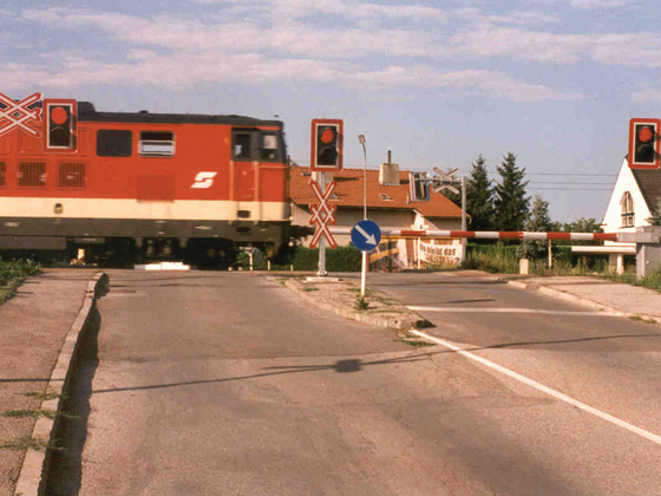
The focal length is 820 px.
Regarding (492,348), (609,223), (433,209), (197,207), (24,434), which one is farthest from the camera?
(433,209)

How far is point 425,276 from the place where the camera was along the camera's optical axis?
2478 centimetres

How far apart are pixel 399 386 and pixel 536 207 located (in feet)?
145

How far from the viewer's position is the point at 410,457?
6295 millimetres

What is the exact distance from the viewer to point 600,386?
29.4 ft

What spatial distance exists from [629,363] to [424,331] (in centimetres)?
323

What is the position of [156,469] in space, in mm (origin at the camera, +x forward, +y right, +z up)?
(5854, -1253, -1593)

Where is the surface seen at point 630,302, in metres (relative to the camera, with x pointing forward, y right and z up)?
(16.90, 6.19, -1.13)

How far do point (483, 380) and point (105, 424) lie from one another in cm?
422

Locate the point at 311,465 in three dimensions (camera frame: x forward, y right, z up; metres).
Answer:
(6.03, -0.14, -1.61)

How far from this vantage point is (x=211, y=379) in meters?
8.92

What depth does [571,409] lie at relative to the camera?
26.1ft

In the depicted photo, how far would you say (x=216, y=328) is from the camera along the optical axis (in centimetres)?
1234

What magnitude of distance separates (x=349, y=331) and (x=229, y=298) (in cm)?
423

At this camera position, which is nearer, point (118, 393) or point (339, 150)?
point (118, 393)

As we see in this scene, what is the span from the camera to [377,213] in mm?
64029

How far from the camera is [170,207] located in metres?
21.9

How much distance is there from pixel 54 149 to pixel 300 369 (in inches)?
425

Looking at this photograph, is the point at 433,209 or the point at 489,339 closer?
the point at 489,339

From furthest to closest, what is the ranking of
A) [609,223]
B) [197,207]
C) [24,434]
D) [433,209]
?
[433,209]
[609,223]
[197,207]
[24,434]

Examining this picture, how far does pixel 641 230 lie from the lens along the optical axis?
21228mm

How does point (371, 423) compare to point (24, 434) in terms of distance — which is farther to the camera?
point (371, 423)

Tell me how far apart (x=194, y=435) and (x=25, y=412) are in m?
1.36
